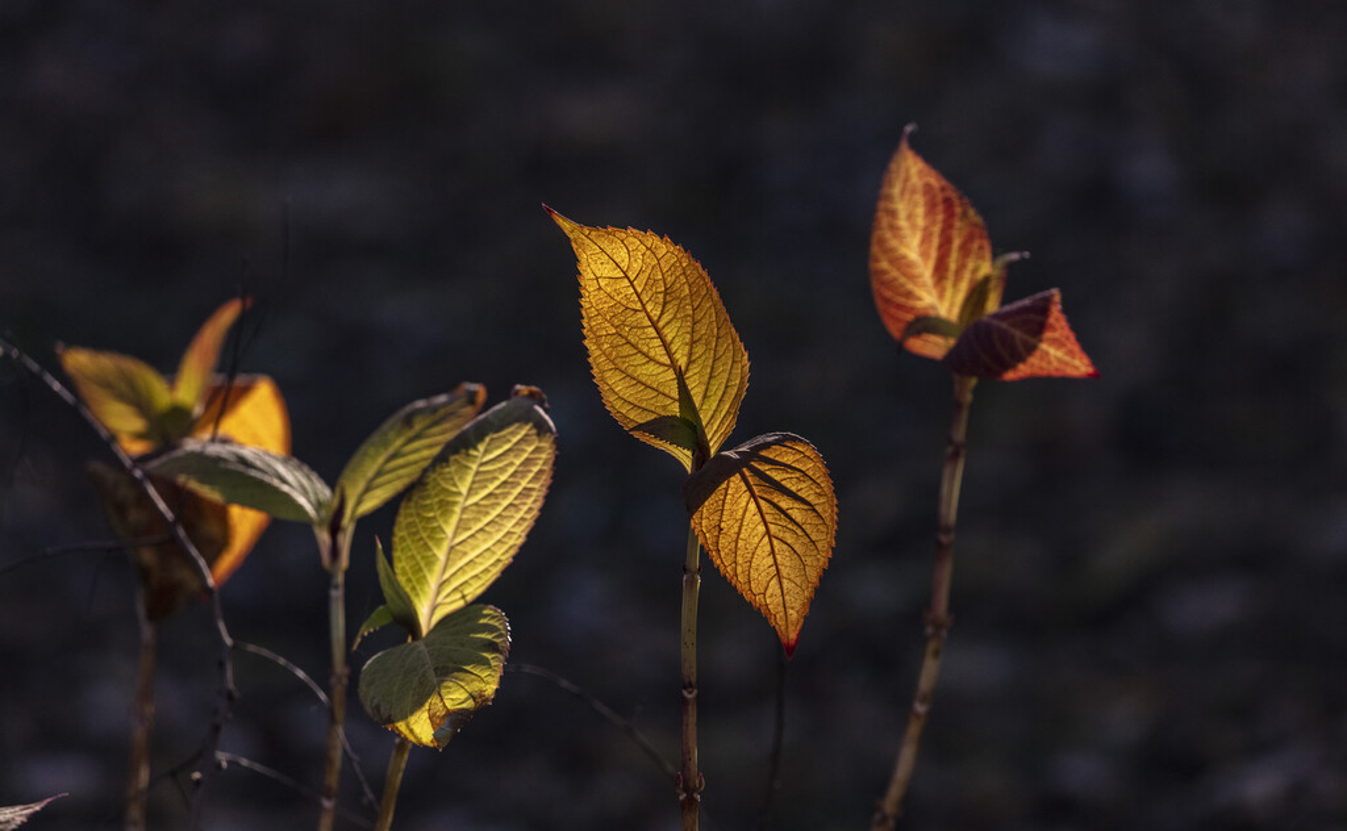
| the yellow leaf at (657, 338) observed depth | 56.5 cm |
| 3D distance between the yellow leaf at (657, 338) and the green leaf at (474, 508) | 9.0 cm |
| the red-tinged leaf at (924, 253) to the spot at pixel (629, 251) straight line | 17.4 cm |
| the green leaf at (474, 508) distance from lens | 60.6 cm |
